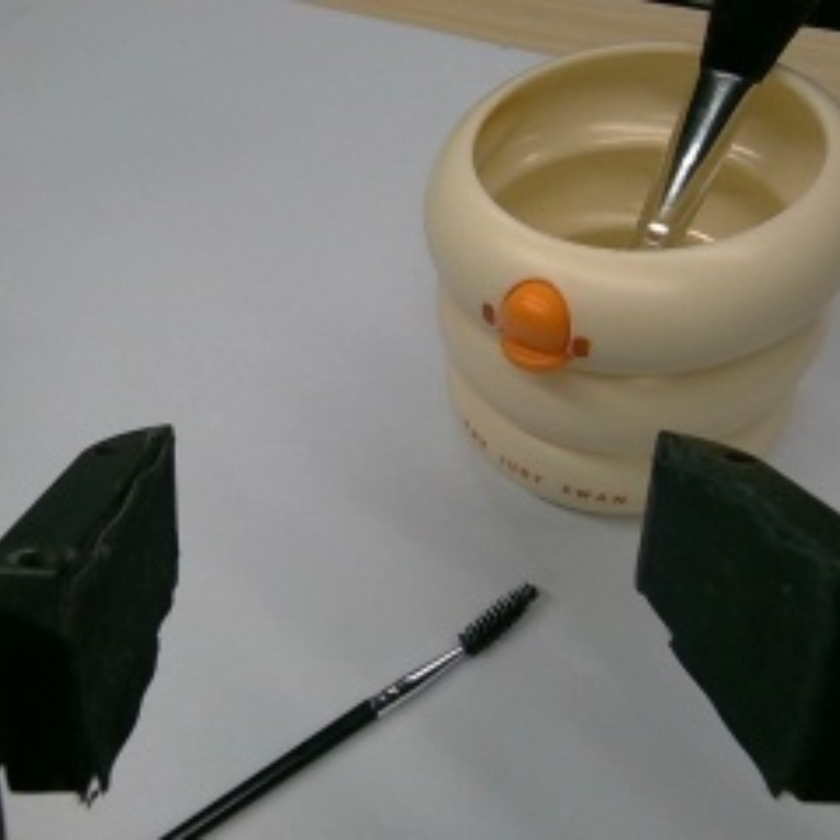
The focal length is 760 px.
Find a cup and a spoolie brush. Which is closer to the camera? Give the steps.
Cup: pixel (645, 267), depth ≈ 15.6 cm
Spoolie brush: pixel (365, 712), depth ≈ 21.0 cm
Comparison: 15.6 < 21.0
Closer to the camera: cup
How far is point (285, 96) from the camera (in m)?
0.40
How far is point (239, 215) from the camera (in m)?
0.35
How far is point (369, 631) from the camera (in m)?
0.23
